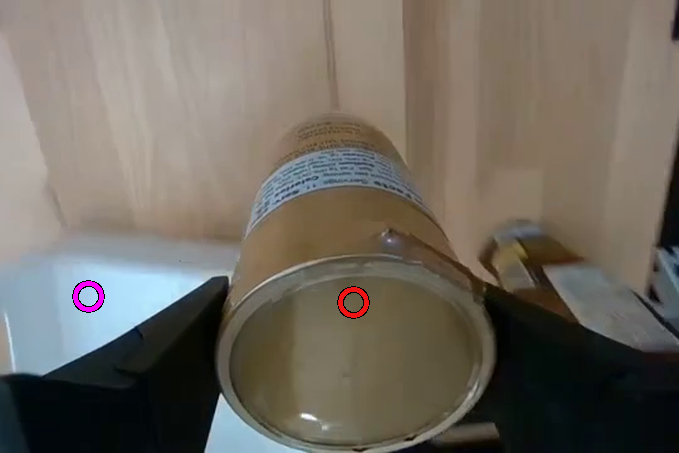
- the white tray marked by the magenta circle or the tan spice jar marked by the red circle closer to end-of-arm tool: The tan spice jar
